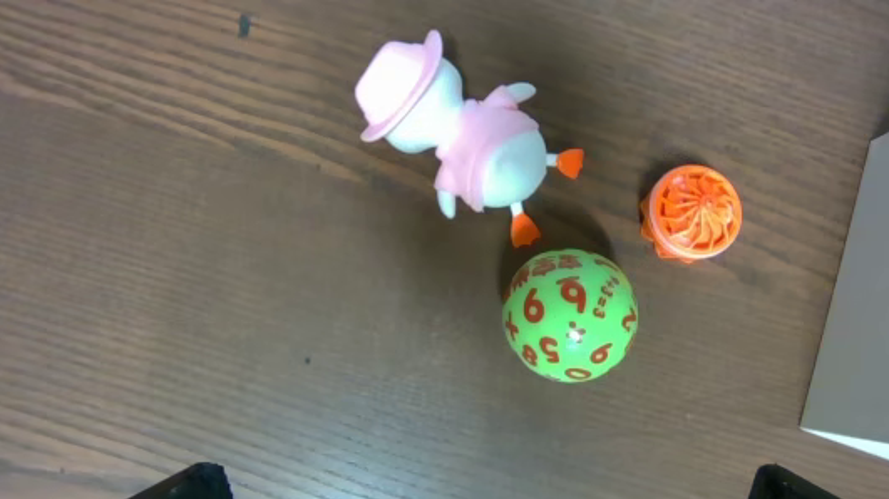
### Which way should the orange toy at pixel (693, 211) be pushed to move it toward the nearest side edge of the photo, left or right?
right

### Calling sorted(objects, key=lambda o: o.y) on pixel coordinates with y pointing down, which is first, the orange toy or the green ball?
the orange toy

